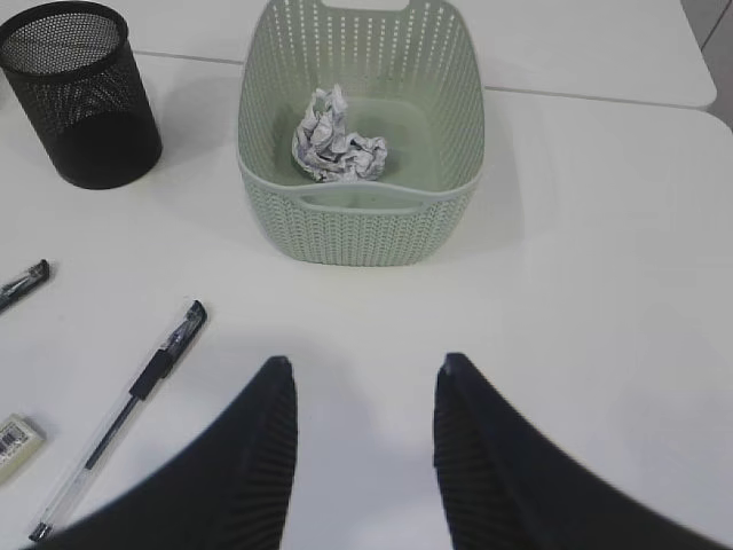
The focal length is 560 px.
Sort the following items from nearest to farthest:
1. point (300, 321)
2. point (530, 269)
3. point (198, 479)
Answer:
point (198, 479), point (300, 321), point (530, 269)

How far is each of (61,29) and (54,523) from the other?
317 mm

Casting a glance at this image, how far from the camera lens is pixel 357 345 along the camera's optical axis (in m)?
0.356

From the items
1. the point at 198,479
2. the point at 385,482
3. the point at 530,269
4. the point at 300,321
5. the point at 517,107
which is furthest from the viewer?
the point at 517,107

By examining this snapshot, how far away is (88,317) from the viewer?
35.9 cm

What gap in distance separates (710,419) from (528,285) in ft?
0.429

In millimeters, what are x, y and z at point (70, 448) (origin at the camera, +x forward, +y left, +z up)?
(312, 164, -108)

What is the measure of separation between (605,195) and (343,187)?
24.3 cm

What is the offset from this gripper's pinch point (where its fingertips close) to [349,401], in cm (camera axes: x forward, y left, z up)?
(21.4, 1.0, -6.3)

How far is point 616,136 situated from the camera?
480 millimetres

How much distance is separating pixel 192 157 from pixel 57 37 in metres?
0.120

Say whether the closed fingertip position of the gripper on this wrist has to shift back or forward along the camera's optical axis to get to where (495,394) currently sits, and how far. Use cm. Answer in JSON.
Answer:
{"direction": "back", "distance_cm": 2.4}

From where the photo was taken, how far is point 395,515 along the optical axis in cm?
29.9

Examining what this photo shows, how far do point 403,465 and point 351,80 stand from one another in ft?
1.042

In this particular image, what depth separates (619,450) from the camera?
1.062ft

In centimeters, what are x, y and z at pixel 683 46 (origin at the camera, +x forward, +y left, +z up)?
(56.2, -31.2, 20.5)

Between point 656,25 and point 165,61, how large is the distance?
19.24 inches

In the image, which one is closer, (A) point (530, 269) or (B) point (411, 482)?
(B) point (411, 482)

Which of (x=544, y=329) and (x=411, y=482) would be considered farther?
(x=544, y=329)

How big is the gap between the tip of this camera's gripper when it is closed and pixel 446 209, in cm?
21.4

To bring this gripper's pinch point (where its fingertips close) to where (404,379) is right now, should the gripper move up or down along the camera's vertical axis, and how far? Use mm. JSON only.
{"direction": "down", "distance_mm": 52}

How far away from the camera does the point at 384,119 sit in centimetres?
47.8

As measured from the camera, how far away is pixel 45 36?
391mm

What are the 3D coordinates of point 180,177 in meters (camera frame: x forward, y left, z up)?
(0.433, 0.144, 0.058)

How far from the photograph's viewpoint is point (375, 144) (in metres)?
0.419

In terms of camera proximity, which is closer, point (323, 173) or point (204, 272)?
point (204, 272)

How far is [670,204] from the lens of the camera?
43.7 centimetres
